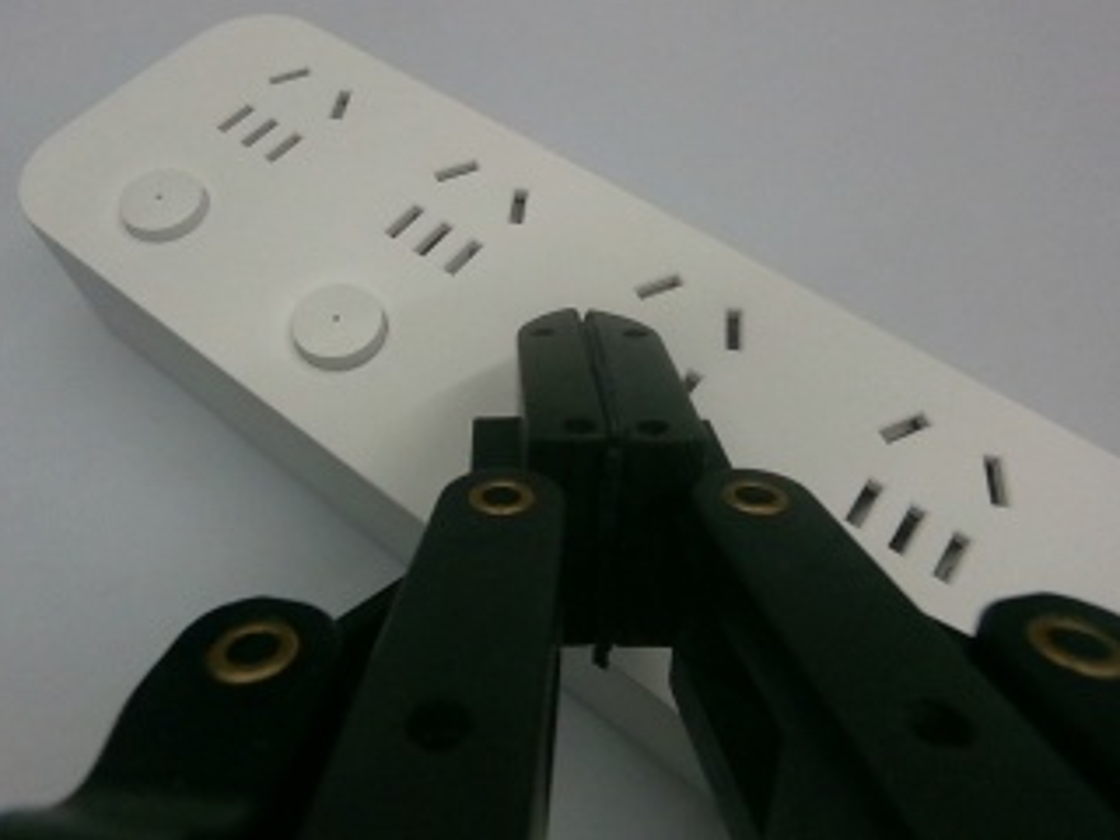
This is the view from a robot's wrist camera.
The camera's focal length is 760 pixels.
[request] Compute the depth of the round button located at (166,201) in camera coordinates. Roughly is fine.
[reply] It's 5 in away.
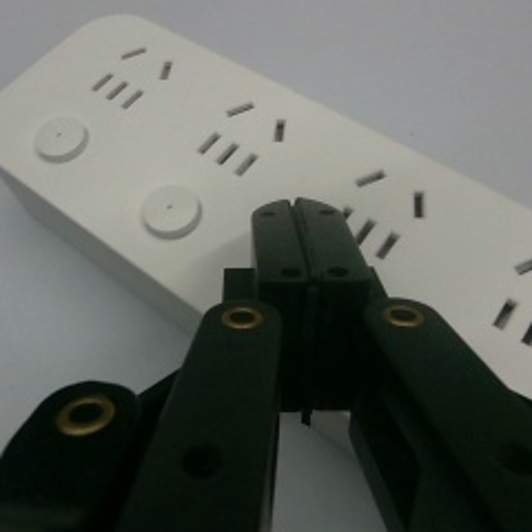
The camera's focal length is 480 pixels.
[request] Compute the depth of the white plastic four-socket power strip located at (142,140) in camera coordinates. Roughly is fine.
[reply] It's 5 in away.
